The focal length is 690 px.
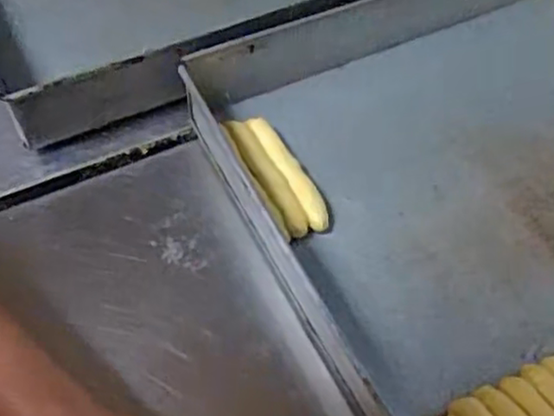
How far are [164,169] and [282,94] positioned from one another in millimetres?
111

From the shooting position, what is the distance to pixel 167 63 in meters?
0.483

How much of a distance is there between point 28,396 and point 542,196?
357mm

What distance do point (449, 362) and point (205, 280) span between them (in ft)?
0.520

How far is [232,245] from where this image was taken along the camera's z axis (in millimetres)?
453

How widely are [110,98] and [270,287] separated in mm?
196

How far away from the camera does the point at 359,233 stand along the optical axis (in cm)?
46.0

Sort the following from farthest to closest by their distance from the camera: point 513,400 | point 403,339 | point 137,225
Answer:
point 137,225
point 403,339
point 513,400

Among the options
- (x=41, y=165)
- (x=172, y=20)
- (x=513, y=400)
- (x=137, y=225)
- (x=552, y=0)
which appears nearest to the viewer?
(x=513, y=400)

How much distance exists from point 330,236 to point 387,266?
43mm

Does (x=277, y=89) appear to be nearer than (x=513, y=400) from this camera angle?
No

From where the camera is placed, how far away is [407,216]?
0.470 m

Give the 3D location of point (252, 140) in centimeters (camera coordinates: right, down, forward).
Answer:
(-1.7, -4.8, 48.2)

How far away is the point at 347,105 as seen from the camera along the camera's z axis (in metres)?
0.550

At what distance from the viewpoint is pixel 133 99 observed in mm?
517

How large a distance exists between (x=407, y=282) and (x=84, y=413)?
0.213 metres

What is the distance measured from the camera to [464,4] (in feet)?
1.858

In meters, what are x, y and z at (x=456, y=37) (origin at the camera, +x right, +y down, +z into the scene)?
(0.152, -0.144, 0.574)

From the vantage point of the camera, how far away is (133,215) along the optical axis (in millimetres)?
473

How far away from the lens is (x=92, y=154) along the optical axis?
52.1cm

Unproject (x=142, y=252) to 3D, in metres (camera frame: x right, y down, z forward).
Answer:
(-0.089, 0.029, 0.454)

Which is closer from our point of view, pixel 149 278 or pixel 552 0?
pixel 149 278

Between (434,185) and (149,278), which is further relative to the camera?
(434,185)
